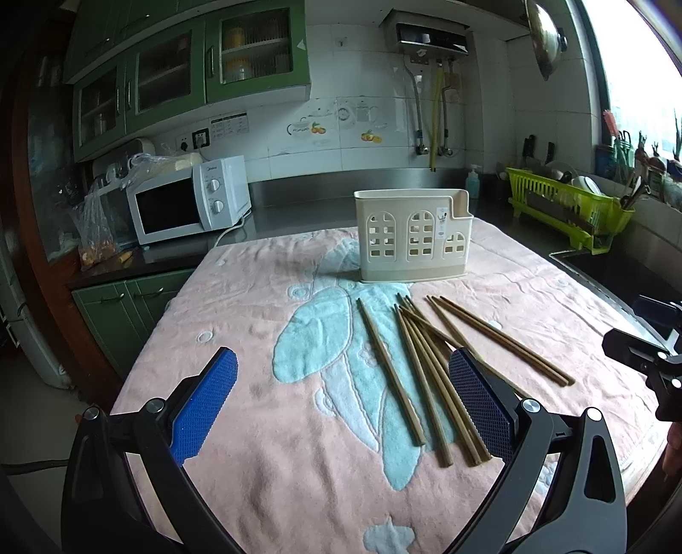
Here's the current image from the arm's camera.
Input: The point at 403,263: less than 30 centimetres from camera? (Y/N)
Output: N
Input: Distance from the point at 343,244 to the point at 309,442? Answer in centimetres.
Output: 45.8 centimetres
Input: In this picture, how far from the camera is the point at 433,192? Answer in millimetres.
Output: 420 millimetres
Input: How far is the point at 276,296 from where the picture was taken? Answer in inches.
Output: 16.4 inches
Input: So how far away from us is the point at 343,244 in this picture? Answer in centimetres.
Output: 59.9 centimetres
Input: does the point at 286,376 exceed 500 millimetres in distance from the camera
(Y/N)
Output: N
